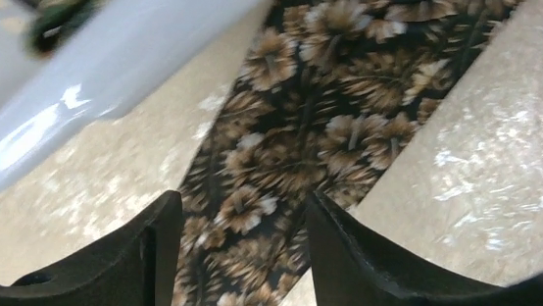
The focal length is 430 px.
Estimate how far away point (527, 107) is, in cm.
15.7
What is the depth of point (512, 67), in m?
0.155
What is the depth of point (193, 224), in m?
0.189
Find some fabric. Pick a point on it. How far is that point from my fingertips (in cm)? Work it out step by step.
Where the fingertips would meet: pixel (243, 199), depth ≈ 15.0 cm
Fabric: pixel (360, 58), depth ≈ 16.0 cm
Forward = object depth - fingertip depth = 16.0 - 15.0 = 1.0 cm
Right of the fingertips ≈ 4.4 cm
Down from the fingertips ≈ -5.2 cm
Straight-line distance = √(forward² + right² + down²) = √(1.0² + 4.4² + (-5.2)²) = 6.9 cm
